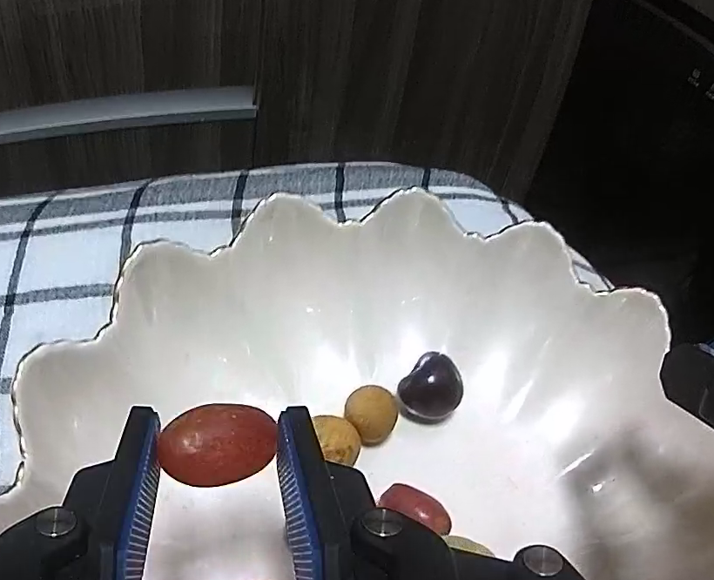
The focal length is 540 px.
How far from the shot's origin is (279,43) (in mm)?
507

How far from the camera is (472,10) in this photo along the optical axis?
1.826 feet

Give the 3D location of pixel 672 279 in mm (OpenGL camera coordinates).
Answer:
(373, 11, -546)

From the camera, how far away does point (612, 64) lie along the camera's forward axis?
55.3 cm

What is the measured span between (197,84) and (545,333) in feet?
1.408

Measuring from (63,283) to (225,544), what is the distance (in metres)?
0.158

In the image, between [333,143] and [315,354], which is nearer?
[315,354]

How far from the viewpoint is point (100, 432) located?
163mm

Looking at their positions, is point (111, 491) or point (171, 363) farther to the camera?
point (171, 363)

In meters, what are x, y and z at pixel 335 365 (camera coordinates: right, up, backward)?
(-0.009, -0.033, -0.236)

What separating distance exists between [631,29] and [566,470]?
1.709 ft

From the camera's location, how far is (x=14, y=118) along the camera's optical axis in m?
0.440

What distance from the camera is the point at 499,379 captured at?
9.68 inches

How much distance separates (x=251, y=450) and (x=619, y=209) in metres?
0.624

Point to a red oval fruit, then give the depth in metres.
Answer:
(214, 443), 0.107 metres

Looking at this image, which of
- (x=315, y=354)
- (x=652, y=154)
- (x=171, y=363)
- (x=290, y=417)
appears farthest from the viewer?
(x=652, y=154)

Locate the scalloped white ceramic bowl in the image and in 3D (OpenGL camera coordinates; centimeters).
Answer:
(398, 269), at (1.9, 0.9, -24.2)

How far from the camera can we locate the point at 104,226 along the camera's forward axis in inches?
10.88

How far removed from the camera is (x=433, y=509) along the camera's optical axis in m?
0.187
